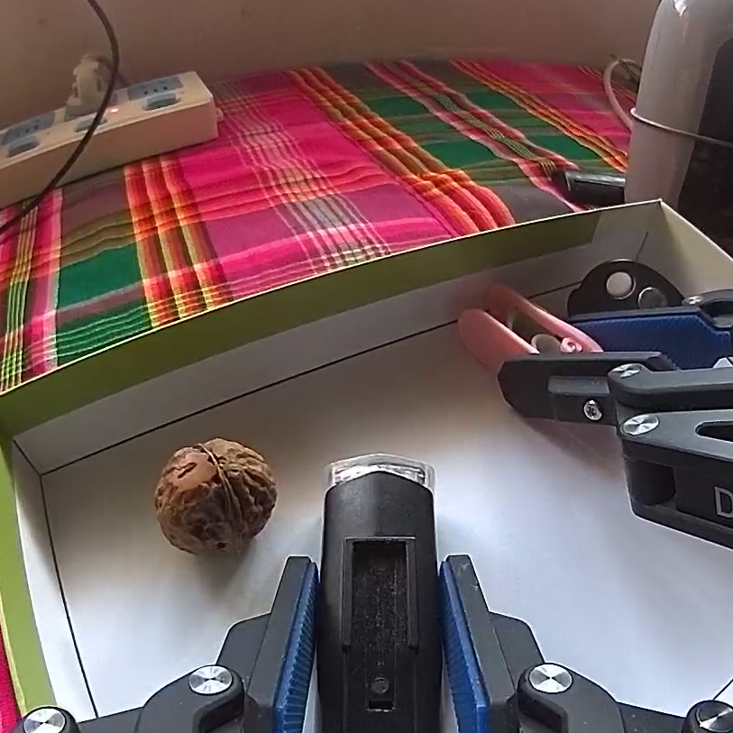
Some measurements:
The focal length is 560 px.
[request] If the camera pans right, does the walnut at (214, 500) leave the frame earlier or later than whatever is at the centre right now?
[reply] earlier
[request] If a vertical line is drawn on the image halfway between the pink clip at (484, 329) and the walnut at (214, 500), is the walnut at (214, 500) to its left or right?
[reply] left
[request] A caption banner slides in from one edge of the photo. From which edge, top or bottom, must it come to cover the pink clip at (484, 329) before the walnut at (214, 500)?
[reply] top
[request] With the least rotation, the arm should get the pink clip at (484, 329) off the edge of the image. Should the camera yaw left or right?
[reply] left
